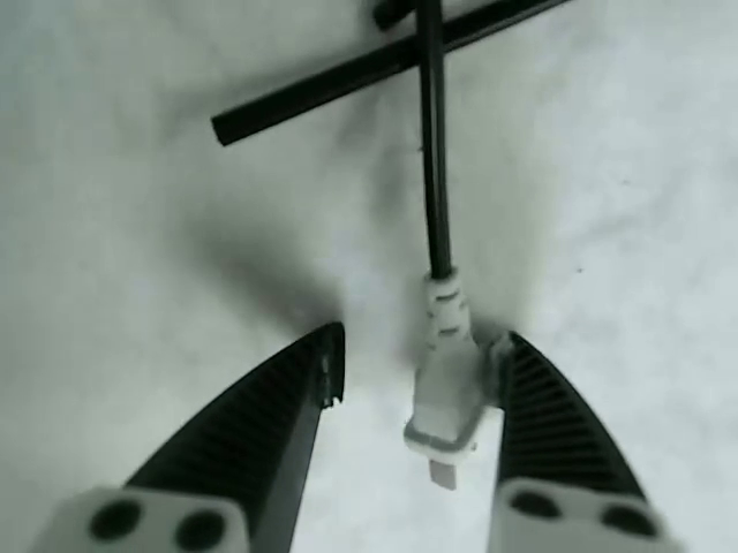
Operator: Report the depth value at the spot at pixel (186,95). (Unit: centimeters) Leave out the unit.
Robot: 10.8
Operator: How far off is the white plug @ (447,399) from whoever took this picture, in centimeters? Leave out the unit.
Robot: 12.7
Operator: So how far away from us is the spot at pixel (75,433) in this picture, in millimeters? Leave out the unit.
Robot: 145
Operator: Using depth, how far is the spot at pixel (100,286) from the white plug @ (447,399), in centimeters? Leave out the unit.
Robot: 8.8
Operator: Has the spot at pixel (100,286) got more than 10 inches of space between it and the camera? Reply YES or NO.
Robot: NO
